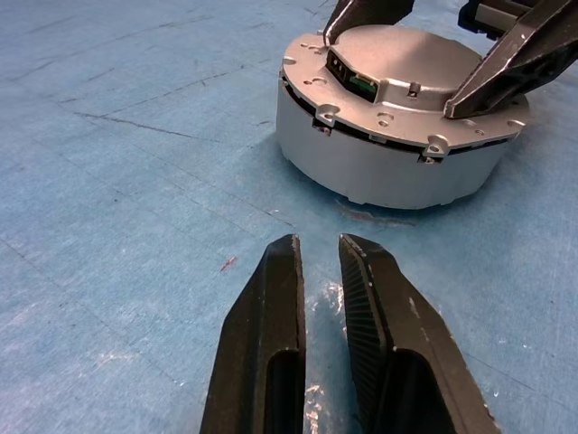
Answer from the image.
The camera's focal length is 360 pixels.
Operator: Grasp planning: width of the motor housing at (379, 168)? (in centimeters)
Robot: 8.8 cm
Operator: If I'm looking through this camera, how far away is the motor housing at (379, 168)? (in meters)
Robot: 0.120 m
